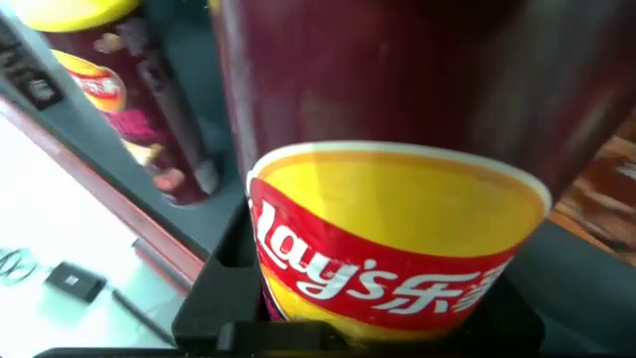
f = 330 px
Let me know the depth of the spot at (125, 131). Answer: 26.4 cm
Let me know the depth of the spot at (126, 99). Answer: 24.1 cm
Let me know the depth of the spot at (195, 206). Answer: 35.8 cm
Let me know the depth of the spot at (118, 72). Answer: 22.5 cm
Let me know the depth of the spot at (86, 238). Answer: 151.2 cm
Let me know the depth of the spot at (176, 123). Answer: 28.3 cm
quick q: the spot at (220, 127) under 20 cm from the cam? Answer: no
